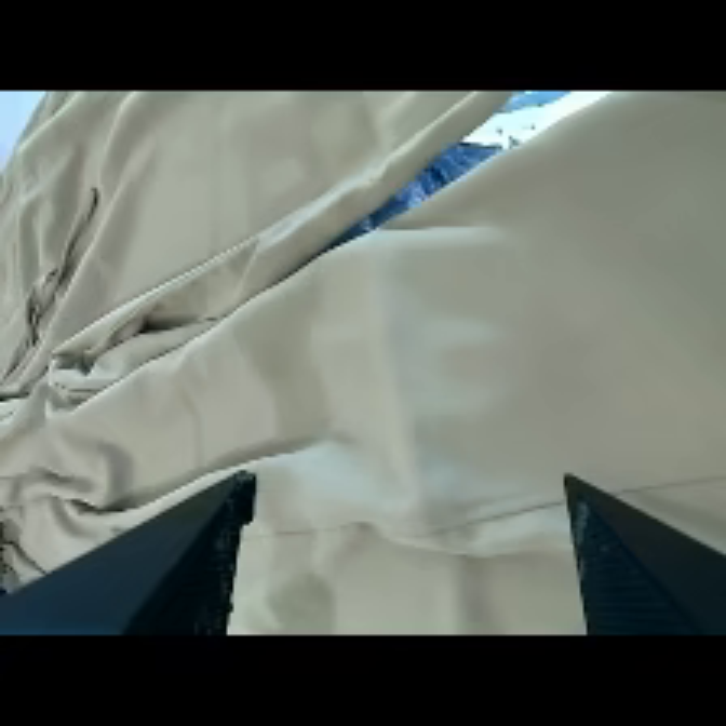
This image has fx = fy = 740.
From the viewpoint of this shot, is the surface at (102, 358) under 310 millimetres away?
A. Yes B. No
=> B.
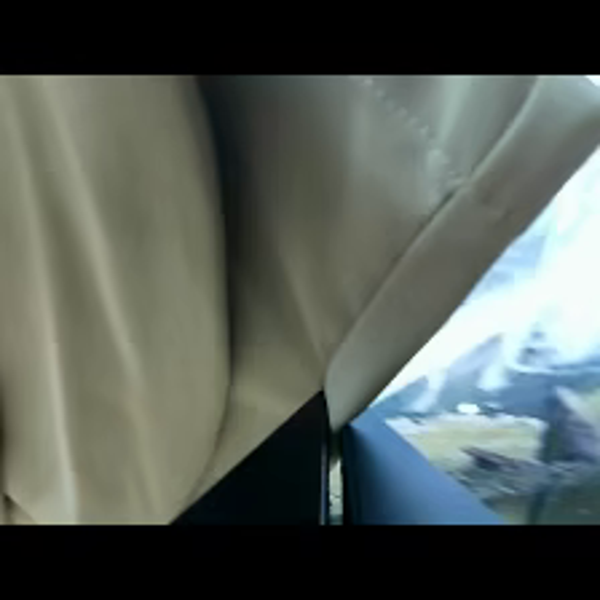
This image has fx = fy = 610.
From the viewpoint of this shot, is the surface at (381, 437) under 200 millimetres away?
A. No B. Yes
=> B.
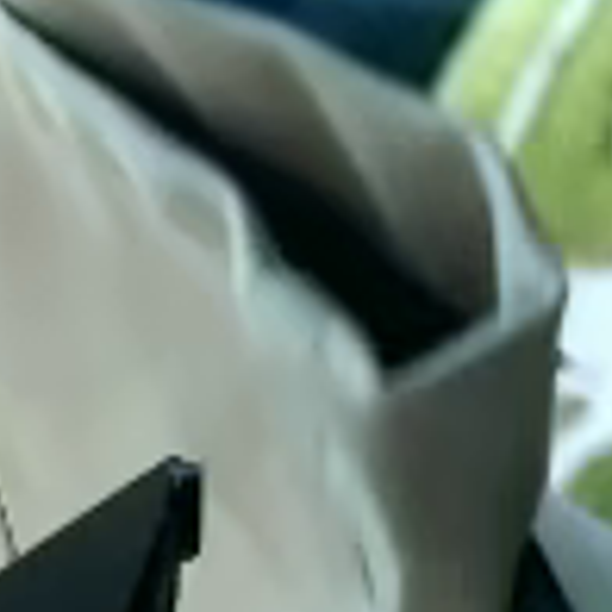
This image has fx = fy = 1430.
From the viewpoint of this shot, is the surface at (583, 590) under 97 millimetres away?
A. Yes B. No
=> B.
